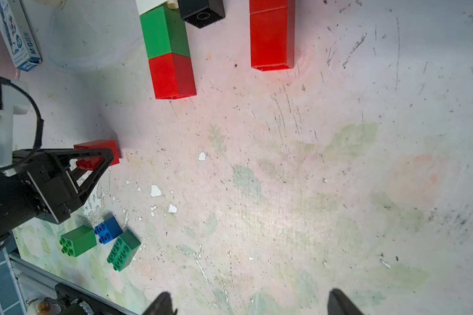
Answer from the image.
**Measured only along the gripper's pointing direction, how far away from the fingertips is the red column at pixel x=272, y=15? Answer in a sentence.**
The along-axis distance from the fingertips to the red column at pixel x=272, y=15 works out to 15.6 centimeters.

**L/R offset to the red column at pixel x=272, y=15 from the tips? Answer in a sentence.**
The off-center distance of the red column at pixel x=272, y=15 from the gripper centerline is 2.0 centimeters to the right.

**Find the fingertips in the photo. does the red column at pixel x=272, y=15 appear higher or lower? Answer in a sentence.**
The red column at pixel x=272, y=15 is higher in the photo.

